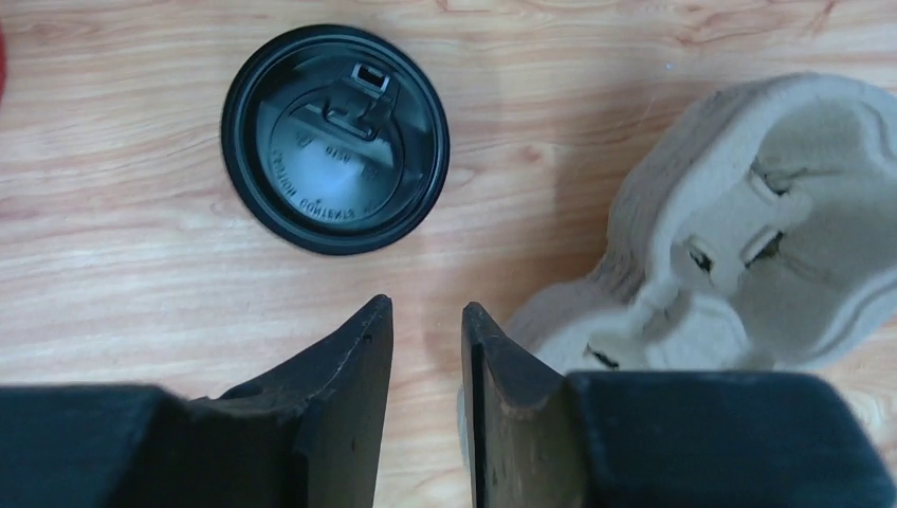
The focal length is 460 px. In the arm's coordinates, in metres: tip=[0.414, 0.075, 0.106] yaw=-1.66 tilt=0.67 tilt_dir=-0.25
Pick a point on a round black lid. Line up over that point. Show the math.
Round black lid: pixel (334, 126)
Going straight down, the gripper lands at: (413, 249)
Gap right in the picture ≈ -0.034 m
Gap up in the picture ≈ 0.060 m
Picture right, in the arm's axes = (cos(yaw), sin(yaw)) = (cos(-1.66), sin(-1.66)) = (-0.089, -0.996)
Picture up, in the arm's axes = (-sin(yaw), cos(yaw)) = (0.996, -0.089)
Move = gap right × picture right + gap up × picture up = -0.034 × (-0.089, -0.996) + 0.060 × (0.996, -0.089) = (0.063, 0.029) m
Goal = tip + move = (0.414, 0.075) + (0.063, 0.029) = (0.477, 0.104) m
Distance to move = √(0.063² + 0.029²) = 0.069 m
Already lined up (within 0.02 m)? 0.069 ≥ 0.02, so no
